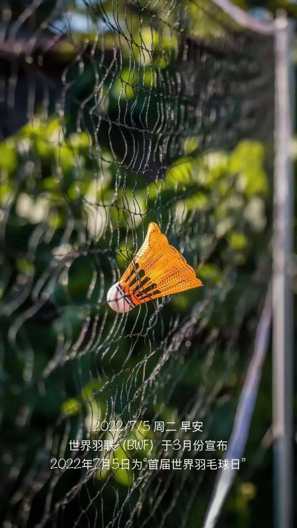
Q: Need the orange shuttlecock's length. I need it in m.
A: That's around 0.077 metres.
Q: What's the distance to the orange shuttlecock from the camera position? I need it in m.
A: The orange shuttlecock sits about 0.748 metres away.
